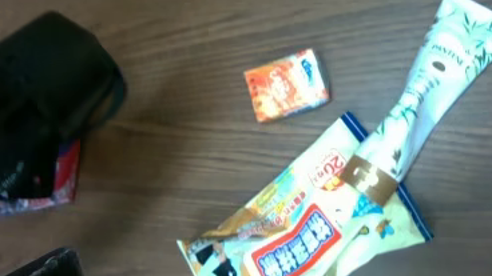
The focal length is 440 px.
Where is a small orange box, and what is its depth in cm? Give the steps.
Pixel: (286, 86)
Endpoints: (250, 98), (321, 74)
Size in pixels = √((321 − 250)² + (98 − 74)²) = 75 px
True size ≈ 7.3 cm
Depth = focal length × true size ÷ size in pixels = 440 × 7.3 ÷ 75 = 42.8 cm
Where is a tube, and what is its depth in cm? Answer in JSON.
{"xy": [435, 75], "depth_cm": 37.2}
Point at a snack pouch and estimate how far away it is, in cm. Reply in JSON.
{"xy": [301, 242], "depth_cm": 39.6}
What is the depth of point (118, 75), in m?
0.303
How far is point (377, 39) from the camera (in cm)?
43.0
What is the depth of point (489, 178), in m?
0.391
